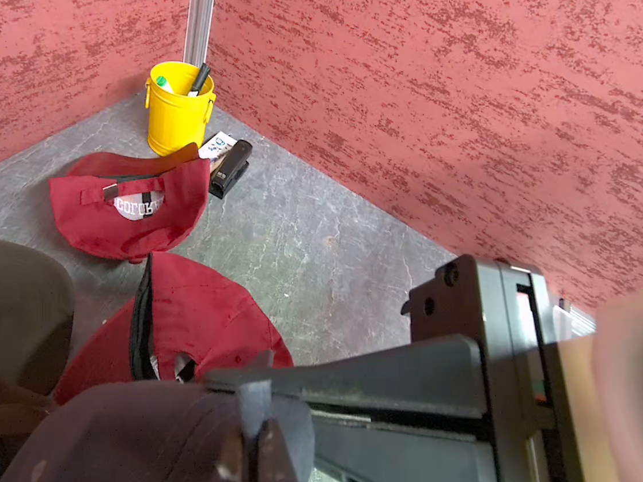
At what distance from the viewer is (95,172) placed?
1.621 ft

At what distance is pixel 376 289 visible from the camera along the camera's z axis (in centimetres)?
61.0

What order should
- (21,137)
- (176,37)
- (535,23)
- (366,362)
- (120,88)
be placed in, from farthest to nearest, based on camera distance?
(176,37) → (120,88) → (535,23) → (21,137) → (366,362)

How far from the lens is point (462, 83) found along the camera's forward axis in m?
0.624

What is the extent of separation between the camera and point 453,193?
72.6 centimetres

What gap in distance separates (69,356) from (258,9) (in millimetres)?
609

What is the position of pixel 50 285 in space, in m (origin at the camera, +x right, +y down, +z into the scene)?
(-0.272, 0.043, 0.352)

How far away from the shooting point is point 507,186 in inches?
26.91

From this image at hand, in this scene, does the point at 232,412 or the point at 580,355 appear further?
the point at 580,355

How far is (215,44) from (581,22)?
584 millimetres

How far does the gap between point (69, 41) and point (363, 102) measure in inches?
18.72

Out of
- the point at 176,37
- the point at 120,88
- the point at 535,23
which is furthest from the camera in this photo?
the point at 176,37

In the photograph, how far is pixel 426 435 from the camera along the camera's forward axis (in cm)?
11.5

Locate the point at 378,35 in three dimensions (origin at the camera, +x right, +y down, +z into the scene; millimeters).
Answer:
(86, -306, 629)

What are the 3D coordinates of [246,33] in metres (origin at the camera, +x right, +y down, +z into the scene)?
(-0.143, -0.370, 0.710)

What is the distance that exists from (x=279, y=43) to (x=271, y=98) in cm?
10.0

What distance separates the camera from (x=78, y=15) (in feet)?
1.562

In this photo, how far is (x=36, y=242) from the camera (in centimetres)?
43.4

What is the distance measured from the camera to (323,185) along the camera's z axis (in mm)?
715

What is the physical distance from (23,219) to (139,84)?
1.113ft

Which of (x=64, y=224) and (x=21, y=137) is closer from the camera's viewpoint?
(x=64, y=224)

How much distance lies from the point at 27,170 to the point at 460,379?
60.1 centimetres
